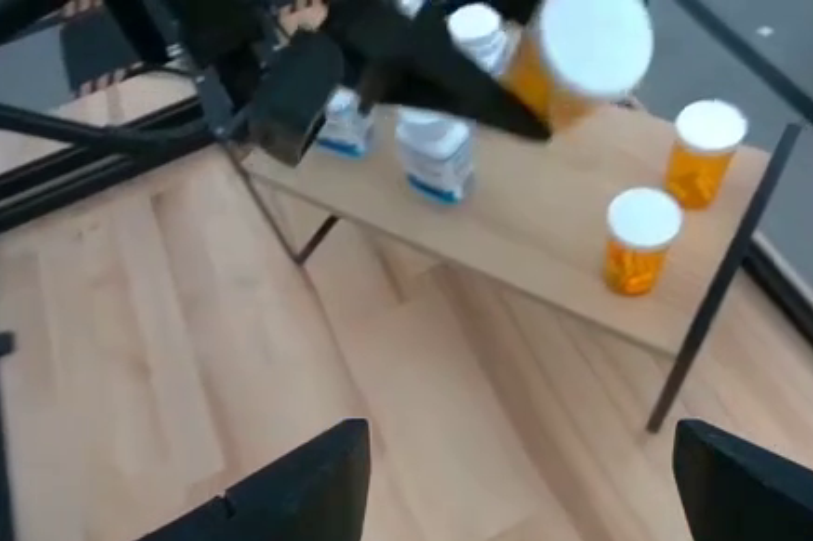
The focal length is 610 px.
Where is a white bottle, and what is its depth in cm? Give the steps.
Pixel: (432, 136)
Edges: (400, 156), (471, 156)
Span in pixels = 471 - 400 = 71 px
Real span ~ 5.3 cm
Depth = focal length * real span / span in pixels = 610 * 5.3 / 71 = 45.5 cm
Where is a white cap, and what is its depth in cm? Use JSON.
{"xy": [594, 30], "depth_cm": 21.7}
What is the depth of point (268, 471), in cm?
8.2
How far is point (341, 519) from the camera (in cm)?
8.8
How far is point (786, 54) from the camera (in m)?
1.879
